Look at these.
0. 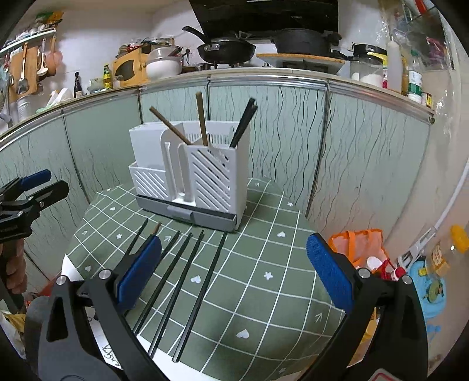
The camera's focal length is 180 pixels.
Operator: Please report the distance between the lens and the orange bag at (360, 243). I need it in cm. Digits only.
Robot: 51.1
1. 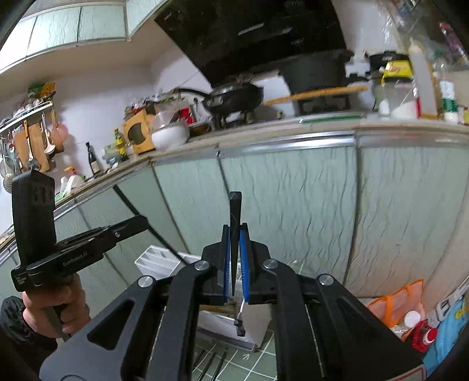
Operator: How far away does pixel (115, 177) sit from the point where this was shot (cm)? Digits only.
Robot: 71.0
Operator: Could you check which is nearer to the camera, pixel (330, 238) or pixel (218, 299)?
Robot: pixel (218, 299)
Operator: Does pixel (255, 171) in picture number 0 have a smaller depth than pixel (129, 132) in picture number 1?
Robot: yes
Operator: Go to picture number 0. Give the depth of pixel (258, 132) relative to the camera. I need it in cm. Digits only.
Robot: 64.5
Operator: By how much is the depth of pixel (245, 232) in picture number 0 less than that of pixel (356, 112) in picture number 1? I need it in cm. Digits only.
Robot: 12.4
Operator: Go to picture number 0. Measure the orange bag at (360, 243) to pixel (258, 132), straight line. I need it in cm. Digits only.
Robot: 56.6
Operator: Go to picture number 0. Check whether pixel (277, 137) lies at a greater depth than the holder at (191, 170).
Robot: yes
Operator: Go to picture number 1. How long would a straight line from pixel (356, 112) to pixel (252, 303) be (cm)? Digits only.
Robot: 64.1
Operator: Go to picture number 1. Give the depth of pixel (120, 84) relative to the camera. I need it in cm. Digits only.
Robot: 112.2
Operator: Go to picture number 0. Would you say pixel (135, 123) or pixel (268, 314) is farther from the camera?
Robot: pixel (135, 123)
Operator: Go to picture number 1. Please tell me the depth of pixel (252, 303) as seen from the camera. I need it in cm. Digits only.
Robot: 6.7
